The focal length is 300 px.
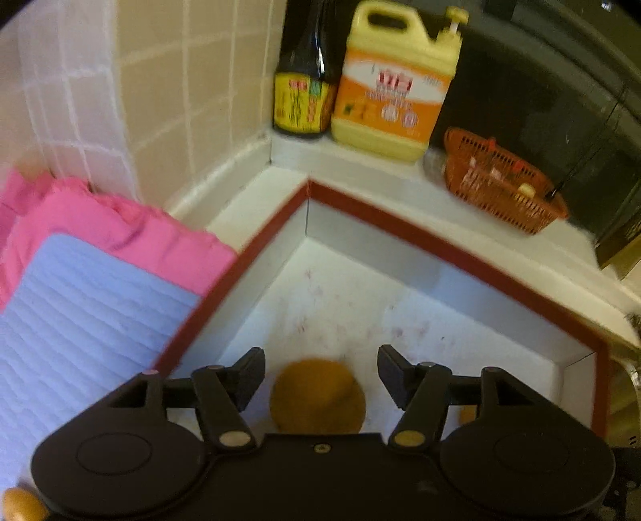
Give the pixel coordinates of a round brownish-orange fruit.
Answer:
(318, 396)

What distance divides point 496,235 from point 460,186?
103 mm

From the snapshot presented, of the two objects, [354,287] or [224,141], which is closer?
[354,287]

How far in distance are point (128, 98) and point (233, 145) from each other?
7.04 inches

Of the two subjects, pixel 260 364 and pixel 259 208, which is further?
pixel 259 208

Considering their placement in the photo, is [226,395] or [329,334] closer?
[226,395]

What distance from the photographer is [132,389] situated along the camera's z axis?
7.7 centimetres

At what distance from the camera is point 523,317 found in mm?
203

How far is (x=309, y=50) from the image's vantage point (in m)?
0.299

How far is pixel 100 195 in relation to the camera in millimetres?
202

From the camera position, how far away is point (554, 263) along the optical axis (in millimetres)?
386

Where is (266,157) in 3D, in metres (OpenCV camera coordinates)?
(-0.081, -0.174, 0.402)

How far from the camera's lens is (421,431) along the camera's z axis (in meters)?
0.061

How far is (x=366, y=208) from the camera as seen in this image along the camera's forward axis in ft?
0.683

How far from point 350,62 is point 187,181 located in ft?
0.801

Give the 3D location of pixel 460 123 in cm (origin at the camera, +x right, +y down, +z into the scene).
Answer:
(21.1, -23.8, 38.0)

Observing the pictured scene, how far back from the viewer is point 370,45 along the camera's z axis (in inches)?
10.88

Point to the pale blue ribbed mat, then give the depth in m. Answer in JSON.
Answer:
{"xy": [80, 320], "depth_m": 0.184}

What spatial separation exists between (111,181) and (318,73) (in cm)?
27.3
